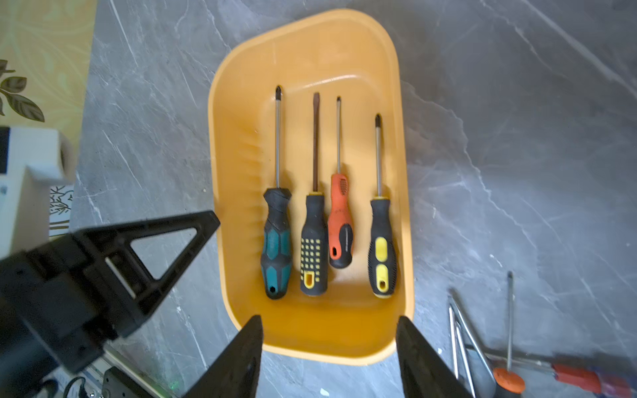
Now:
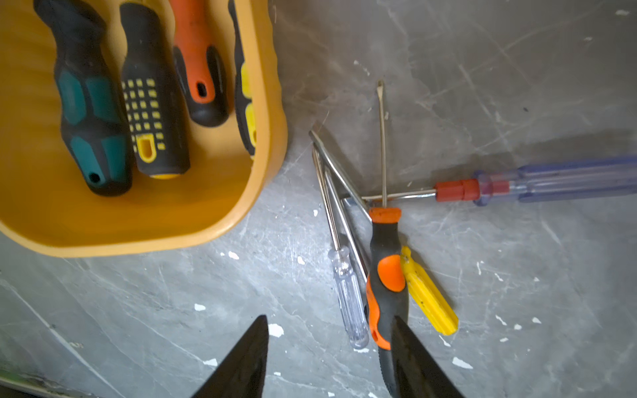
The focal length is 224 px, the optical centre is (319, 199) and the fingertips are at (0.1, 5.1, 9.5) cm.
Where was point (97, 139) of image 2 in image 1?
[280, 268]
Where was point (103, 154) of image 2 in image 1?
[280, 277]
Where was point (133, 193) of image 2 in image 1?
[288, 299]
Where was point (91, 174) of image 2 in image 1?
[271, 287]
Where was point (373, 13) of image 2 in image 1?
[510, 228]
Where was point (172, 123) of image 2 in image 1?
[324, 266]
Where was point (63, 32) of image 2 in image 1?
[274, 207]
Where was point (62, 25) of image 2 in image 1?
[275, 203]
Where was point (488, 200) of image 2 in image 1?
[609, 397]
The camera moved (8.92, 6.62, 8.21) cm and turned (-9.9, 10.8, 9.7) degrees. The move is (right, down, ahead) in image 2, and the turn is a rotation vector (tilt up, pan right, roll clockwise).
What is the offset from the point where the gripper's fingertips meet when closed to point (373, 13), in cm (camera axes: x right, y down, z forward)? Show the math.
In image 1: (510, 228)
Lens distortion: small, but non-square pixels can throw off triangulation
Estimated depth ≈ 13.1 cm
Right of the camera ≈ 3.1 cm
Down from the camera ≈ -10.2 cm
From the fingertips = (right, down, depth) - fingertips = (3.1, -10.2, 13.1) - (0.1, 5.1, 9.5) = (3.0, -15.3, 3.6) cm
Would closing now pinch that exact spot? no
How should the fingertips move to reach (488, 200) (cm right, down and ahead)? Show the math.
In image 1: (609, 397)
Lens distortion: small, but non-square pixels can throw off triangulation
Estimated depth ≈ 13.1 cm
Right of the camera = (x - centre x) * depth / focal length = (488 - 319) * 13.1 / 224 = 9.9 cm
Down from the camera = (y - centre y) * depth / focal length = (200 - 199) * 13.1 / 224 = 0.1 cm
From the fingertips = (right, down, depth) - fingertips = (9.9, 0.1, 13.1) - (0.1, 5.1, 9.5) = (9.8, -5.0, 3.6) cm
Would closing now pinch that exact spot? no
